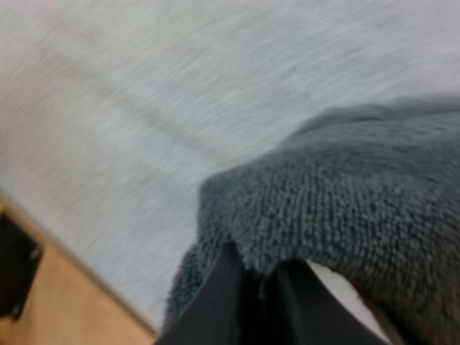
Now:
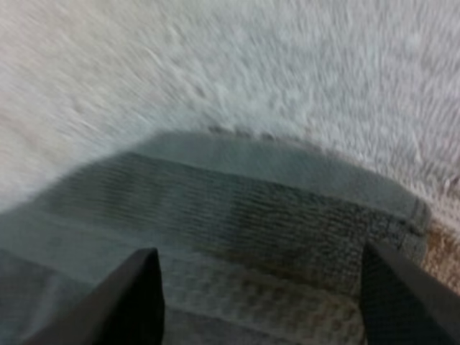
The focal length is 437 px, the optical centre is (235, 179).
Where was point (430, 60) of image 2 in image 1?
out of view
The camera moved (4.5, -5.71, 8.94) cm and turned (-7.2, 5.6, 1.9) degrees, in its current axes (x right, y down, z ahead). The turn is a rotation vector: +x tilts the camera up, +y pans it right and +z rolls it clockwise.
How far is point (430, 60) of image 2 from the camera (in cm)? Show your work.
In image 1: out of view, so can't triangulate
Depth ≈ 14.4 cm
